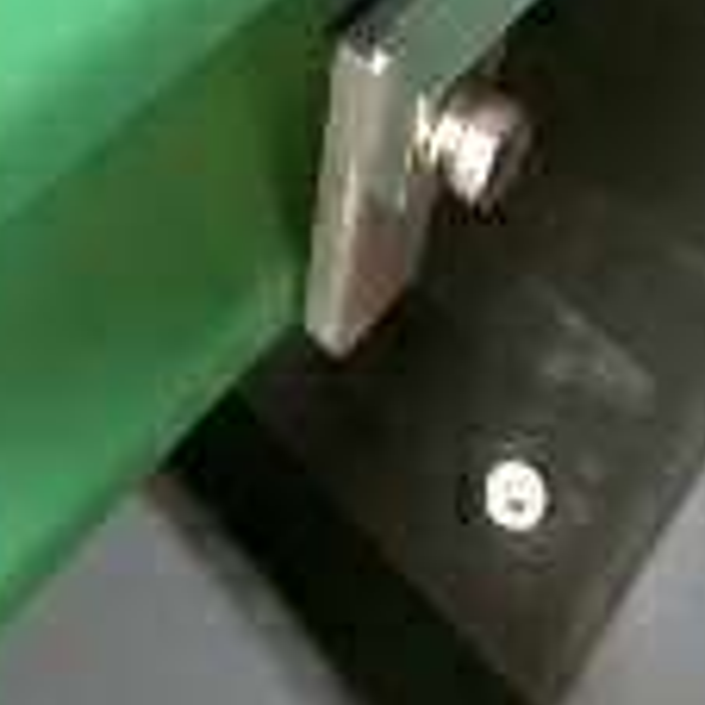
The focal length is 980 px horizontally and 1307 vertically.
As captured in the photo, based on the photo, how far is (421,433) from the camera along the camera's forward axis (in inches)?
8.12

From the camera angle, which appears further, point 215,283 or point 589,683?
point 589,683

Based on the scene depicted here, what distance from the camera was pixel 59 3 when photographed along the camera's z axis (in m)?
0.091

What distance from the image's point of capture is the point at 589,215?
0.195m

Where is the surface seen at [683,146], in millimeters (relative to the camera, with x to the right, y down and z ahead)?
(57, -27, 185)

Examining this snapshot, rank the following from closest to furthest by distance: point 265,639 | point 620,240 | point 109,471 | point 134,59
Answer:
1. point 134,59
2. point 109,471
3. point 265,639
4. point 620,240

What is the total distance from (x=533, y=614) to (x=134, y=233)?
0.362ft

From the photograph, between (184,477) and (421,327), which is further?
(421,327)

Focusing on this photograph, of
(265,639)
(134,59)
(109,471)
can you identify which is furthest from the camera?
(265,639)

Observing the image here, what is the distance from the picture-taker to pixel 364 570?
19.5 cm

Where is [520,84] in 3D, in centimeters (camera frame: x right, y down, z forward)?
(3.2, -3.9, 19.9)

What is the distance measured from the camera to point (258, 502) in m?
0.188

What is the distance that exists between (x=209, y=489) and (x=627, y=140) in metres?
0.091

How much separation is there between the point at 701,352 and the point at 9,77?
13.9 cm

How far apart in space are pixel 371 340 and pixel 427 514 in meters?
0.030

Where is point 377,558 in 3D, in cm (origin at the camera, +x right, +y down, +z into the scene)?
(0.5, 3.2, 20.3)

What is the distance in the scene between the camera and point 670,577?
196mm

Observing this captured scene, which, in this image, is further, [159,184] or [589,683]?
[589,683]

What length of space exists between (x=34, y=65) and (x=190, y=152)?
3.7 centimetres

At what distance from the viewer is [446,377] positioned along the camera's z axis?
205 mm

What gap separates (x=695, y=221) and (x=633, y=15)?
0.030 m

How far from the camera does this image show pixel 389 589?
7.66 inches

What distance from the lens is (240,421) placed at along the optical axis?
0.211 meters
